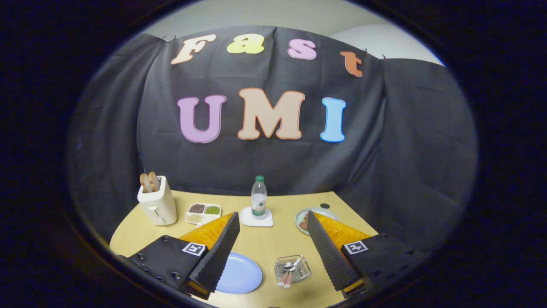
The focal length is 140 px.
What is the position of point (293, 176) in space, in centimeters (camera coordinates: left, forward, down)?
(-11.0, 85.5, 12.0)

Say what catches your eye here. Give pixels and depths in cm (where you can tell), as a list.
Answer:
- round pale-blue plate (241, 274)
- pale-green dish (329, 213)
- light wooden counter (265, 242): 42.7 cm
- wire cutlery holder (293, 268)
- clear green-capped bottle (259, 197)

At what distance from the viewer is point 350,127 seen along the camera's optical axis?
30.99 inches

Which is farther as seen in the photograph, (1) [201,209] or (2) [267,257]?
(1) [201,209]

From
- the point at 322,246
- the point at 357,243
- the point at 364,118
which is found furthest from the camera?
the point at 364,118

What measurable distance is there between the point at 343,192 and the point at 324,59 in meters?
1.069

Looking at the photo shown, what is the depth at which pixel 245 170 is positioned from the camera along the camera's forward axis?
0.804 metres

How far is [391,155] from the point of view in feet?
2.313

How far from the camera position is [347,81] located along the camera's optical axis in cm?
70.5

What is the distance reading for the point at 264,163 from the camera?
80.7cm

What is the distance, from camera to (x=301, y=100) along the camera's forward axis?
28.60 inches

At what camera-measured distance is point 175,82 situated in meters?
0.564

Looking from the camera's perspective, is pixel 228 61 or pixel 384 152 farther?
pixel 384 152

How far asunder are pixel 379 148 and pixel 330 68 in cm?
72.3

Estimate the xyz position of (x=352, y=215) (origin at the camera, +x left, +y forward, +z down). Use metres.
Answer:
(-0.393, 0.588, 0.326)

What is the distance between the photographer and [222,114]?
69.2 cm

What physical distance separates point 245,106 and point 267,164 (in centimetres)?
40.1

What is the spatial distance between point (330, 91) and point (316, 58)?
0.929 ft
